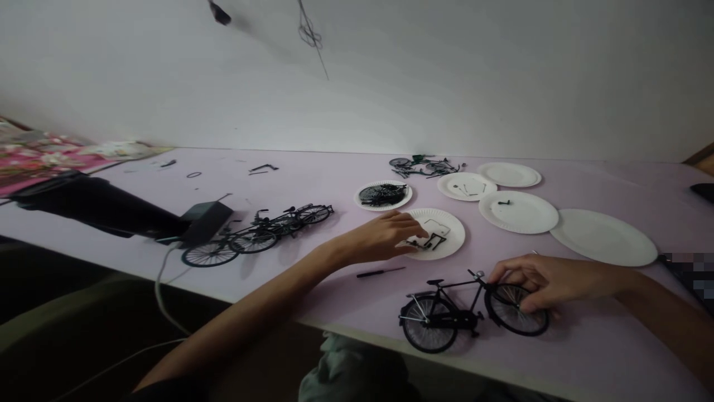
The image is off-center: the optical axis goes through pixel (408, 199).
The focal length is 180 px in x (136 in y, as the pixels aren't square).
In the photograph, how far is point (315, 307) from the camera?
257 mm

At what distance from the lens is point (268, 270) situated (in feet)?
1.078

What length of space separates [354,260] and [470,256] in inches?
7.63

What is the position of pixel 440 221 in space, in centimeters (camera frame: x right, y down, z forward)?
(6.9, 6.3, 37.9)

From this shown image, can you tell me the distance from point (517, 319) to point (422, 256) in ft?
0.514

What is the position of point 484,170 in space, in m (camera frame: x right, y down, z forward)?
(0.231, -0.114, 0.529)

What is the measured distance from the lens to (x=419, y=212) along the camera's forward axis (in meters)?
0.402

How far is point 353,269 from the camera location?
302 mm

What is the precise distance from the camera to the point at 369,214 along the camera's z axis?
0.419 m

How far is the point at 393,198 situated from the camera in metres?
0.451

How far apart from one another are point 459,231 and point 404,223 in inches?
5.31

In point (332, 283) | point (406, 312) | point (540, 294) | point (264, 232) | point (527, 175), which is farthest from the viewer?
point (527, 175)

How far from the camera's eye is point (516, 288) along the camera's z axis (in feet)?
0.812

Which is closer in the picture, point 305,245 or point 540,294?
point 540,294

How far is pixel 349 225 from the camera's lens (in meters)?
0.400

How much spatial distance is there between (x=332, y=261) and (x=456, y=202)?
30.6cm

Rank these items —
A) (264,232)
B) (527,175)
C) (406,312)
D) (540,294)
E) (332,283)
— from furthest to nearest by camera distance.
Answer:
1. (527,175)
2. (264,232)
3. (332,283)
4. (406,312)
5. (540,294)

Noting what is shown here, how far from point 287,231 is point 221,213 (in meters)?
0.239

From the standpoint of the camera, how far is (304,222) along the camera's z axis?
1.269ft

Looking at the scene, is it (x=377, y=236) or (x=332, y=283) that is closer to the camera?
(x=377, y=236)

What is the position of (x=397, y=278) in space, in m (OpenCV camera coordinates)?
(-0.016, 0.167, 0.282)

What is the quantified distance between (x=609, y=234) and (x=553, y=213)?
93 mm

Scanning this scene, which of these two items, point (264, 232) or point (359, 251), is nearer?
point (359, 251)
